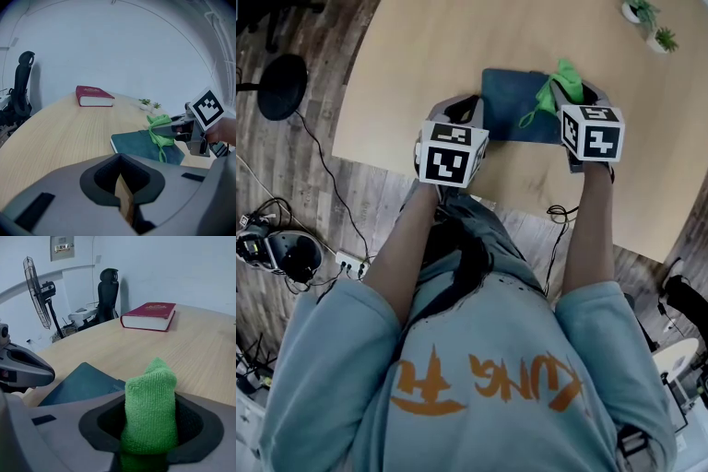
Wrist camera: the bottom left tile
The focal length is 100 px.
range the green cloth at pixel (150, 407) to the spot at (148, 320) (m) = 0.279
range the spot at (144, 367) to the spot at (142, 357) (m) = 0.032
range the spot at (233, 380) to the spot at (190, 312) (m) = 0.480
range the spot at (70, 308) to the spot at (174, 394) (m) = 2.646
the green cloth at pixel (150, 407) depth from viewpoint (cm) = 7.1
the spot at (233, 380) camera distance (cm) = 9.2
